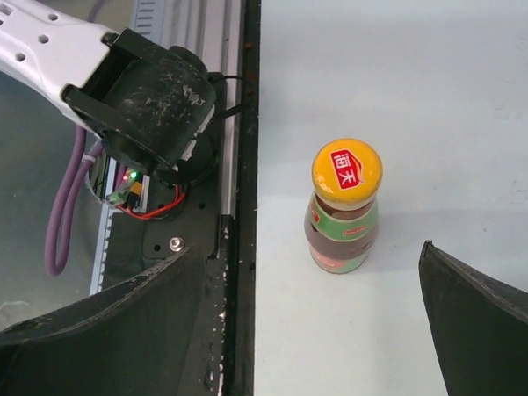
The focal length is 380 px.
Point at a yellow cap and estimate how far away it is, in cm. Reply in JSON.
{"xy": [346, 166], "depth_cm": 17.5}
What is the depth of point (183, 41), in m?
0.427
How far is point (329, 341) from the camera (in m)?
0.334
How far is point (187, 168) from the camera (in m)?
0.341
